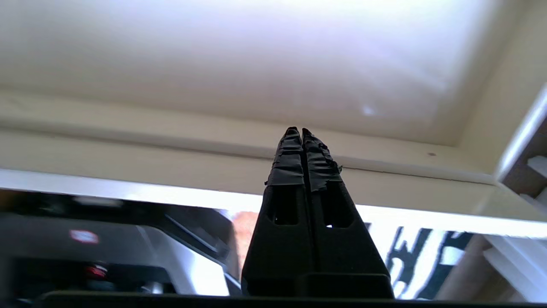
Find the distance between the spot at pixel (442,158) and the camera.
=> 28.8 cm
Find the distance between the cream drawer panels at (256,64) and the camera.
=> 27.0 cm
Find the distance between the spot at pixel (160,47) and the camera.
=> 26.1 cm
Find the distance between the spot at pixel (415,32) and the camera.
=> 26.2 cm
